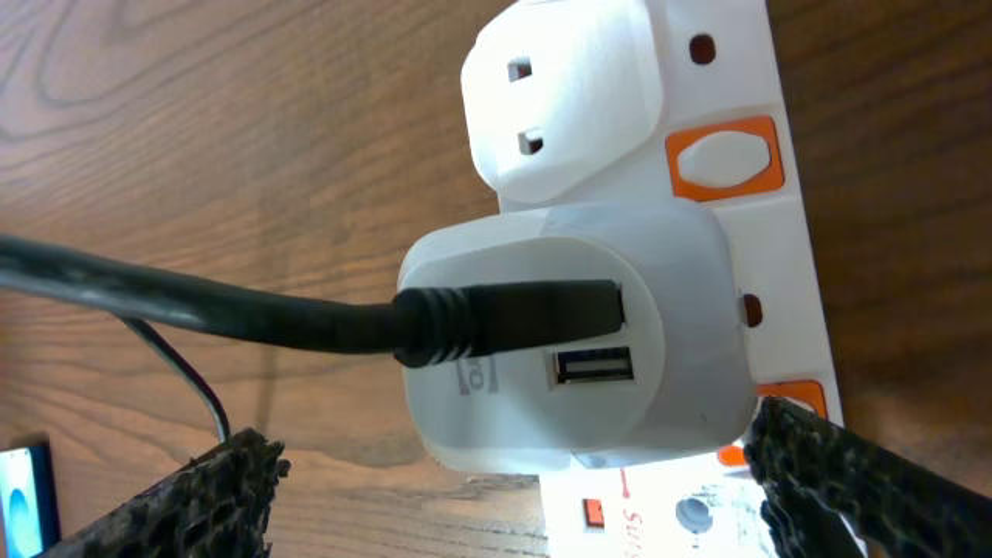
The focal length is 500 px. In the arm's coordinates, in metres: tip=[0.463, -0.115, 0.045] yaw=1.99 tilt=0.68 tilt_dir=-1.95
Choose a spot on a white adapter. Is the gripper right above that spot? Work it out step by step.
White adapter: pixel (636, 396)
Spot straight below the gripper: (490, 461)
Offset right in the picture ≈ 0.028 m
Offset up in the picture ≈ 0.015 m
Picture right, in the arm's axes = (cos(yaw), sin(yaw)) = (cos(1.99), sin(1.99)) = (-0.407, 0.913)
Picture up, in the arm's axes = (-sin(yaw), cos(yaw)) = (-0.913, -0.407)
Move = offset right · picture right + offset up · picture up = 0.028 · (-0.407, 0.913) + 0.015 · (-0.913, -0.407) = (-0.025, 0.019) m
Goal = tip + move = (0.463, -0.115) + (-0.025, 0.019) = (0.438, -0.096) m
Distance to move = √((-0.025)² + 0.019²) = 0.031 m
Lined up (within 0.02 m)? 0.031 ≥ 0.02, so no
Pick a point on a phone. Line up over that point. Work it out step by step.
Phone: pixel (28, 506)
Spot straight below the gripper: (490, 461)
Offset right in the picture ≈ -0.385 m
Offset up in the picture ≈ -0.110 m
Picture right, in the arm's axes = (cos(yaw), sin(yaw)) = (cos(1.99), sin(1.99)) = (-0.407, 0.913)
Picture up, in the arm's axes = (-sin(yaw), cos(yaw)) = (-0.913, -0.407)
Move = offset right · picture right + offset up · picture up = -0.385 · (-0.407, 0.913) + (-0.110) · (-0.913, -0.407) = (0.257, -0.307) m
Goal = tip + move = (0.463, -0.115) + (0.257, -0.307) = (0.720, -0.422) m
Distance to move = √(0.257² + (-0.307)²) = 0.400 m
Lined up to begin with (within 0.02 m)? 0.400 ≥ 0.02, so no
